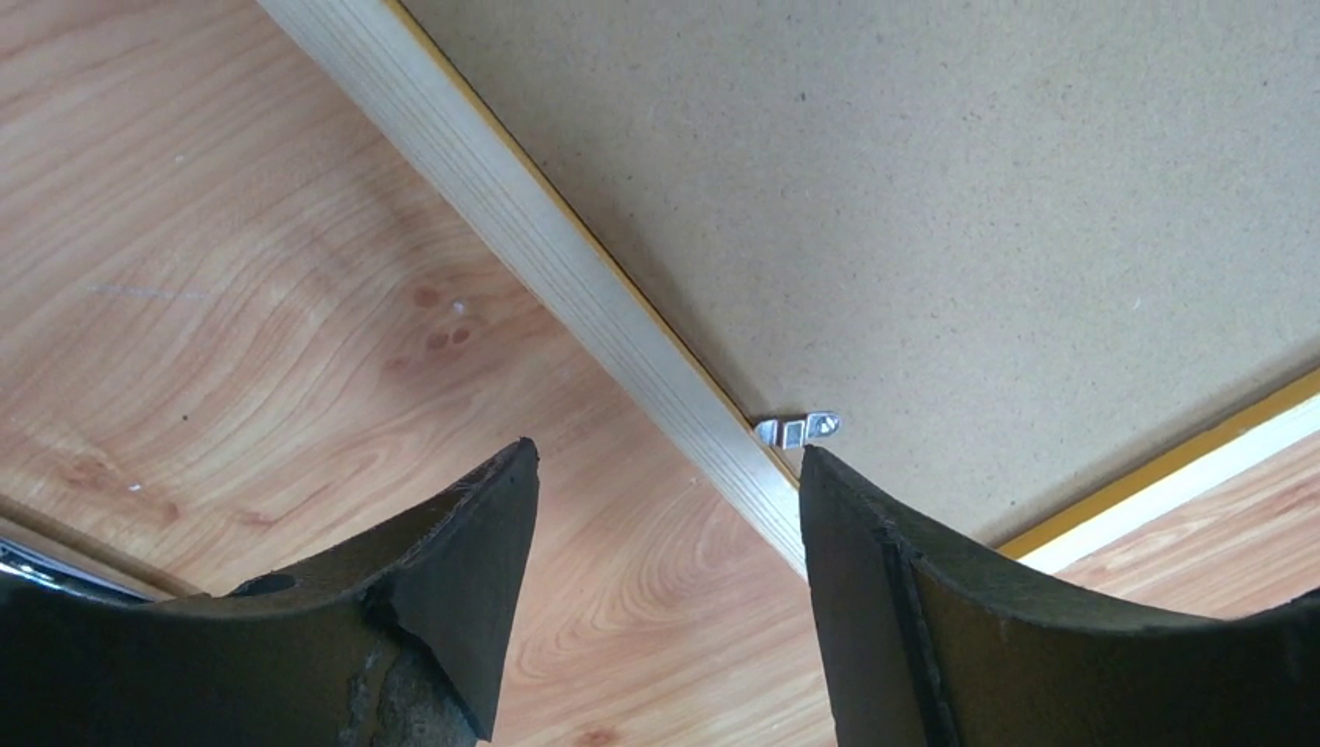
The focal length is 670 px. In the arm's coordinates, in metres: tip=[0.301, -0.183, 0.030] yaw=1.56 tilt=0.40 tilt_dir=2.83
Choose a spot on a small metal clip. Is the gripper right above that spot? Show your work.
Small metal clip: at (782, 431)
Spot straight below the gripper: (660, 429)
Offset right in the image ≈ 0.032 m
Offset up in the image ≈ -0.007 m
Image right, in the arm's axes = (cos(yaw), sin(yaw)) = (cos(1.56), sin(1.56)) = (0.011, 1.000)
Image up, in the arm's axes = (-sin(yaw), cos(yaw)) = (-1.000, 0.011)
Move = offset right × image right + offset up × image up = 0.032 × (0.011, 1.000) + (-0.007) × (-1.000, 0.011) = (0.007, 0.032) m
Target = tip + move = (0.301, -0.183) + (0.007, 0.032) = (0.308, -0.151) m
Distance to move = √(0.007² + 0.032²) = 0.033 m
Lined up (within 0.02 m)? 0.033 ≥ 0.02, so no
